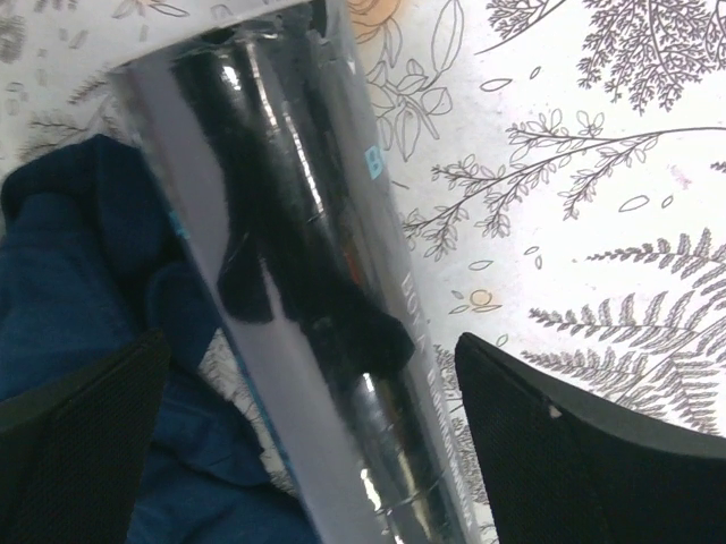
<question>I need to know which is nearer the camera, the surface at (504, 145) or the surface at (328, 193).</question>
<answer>The surface at (328, 193) is nearer.</answer>
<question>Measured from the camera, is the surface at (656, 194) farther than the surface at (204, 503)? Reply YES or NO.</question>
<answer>NO</answer>
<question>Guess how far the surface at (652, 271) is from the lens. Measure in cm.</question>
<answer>17.4 cm, roughly.</answer>
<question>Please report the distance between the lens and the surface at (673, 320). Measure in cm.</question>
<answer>About 18.1 cm from the camera.</answer>
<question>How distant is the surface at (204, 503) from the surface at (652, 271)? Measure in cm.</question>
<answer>Roughly 22.6 cm in a straight line.</answer>
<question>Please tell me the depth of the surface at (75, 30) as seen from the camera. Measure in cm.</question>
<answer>About 16.4 cm.</answer>
